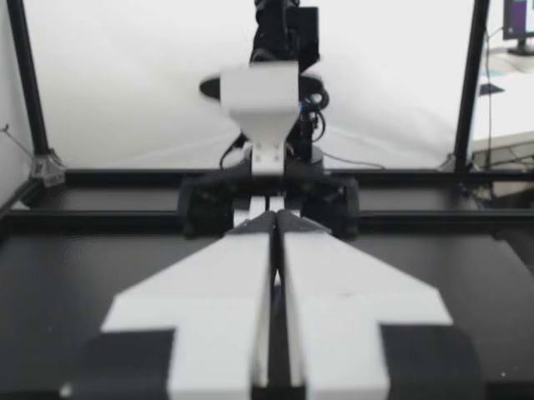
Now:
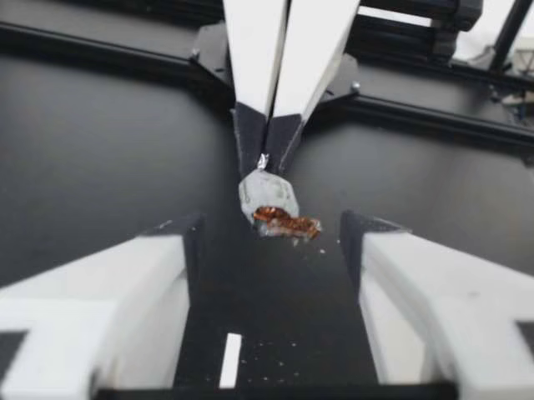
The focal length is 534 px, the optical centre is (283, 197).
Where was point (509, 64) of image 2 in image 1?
[470, 164]
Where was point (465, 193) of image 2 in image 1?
[448, 269]
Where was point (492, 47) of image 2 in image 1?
[452, 154]
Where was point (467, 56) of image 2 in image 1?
[435, 164]
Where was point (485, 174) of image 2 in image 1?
[463, 252]
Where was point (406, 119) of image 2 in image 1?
[394, 224]
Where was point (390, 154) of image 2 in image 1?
[384, 252]
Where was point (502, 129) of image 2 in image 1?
[472, 215]
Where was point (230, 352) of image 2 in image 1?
out of view
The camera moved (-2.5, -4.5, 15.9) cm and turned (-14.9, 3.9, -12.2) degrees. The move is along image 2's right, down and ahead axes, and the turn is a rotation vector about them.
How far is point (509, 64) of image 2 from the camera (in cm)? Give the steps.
In image 1: (470, 164)
Lens distortion: small
Without the rotation = (470, 164) rotated by (14.9, -3.9, 12.2) degrees = (455, 61)
Parallax in x = 455 − 509 = -54 px
Pixels from centre = 455 − 283 = 172 px
Depth = (focal length × move right − pixels from centre × move ahead) / parallax = (534 × (-2.5) − 172 × 15.9) / (-54) = (-1335 − 2734.8) / (-54) = -4069.8 / (-54) = 75.4 cm
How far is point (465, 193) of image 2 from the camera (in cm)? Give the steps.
In image 1: (448, 269)
Lens distortion: small
Without the rotation = (448, 269) rotated by (14.9, -3.9, 12.2) degrees = (404, 159)
Parallax in x = 404 − 465 = -61 px
Pixels from centre = 404 − 283 = 121 px
Depth = (focal length × move right − pixels from centre × move ahead) / parallax = (534 × (-2.5) − 121 × 15.9) / (-61) = (-1335 − 1923.9) / (-61) = -3258.9 / (-61) = 53.4 cm
